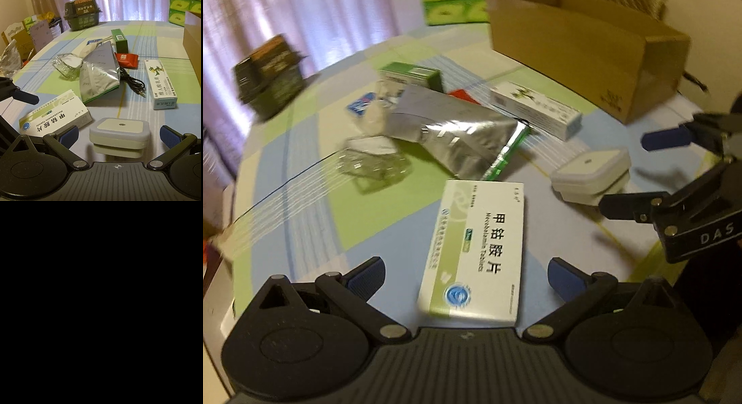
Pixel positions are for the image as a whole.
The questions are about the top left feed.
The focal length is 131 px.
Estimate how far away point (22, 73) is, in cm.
37.3
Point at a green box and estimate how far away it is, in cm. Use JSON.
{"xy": [120, 40], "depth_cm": 31.2}
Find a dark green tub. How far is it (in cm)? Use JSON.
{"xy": [81, 12], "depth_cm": 55.7}
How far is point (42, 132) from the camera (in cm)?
16.6
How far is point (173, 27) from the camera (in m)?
0.56
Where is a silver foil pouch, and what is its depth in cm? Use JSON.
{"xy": [97, 72], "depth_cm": 22.9}
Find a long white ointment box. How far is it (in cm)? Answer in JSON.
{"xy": [161, 84], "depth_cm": 21.7}
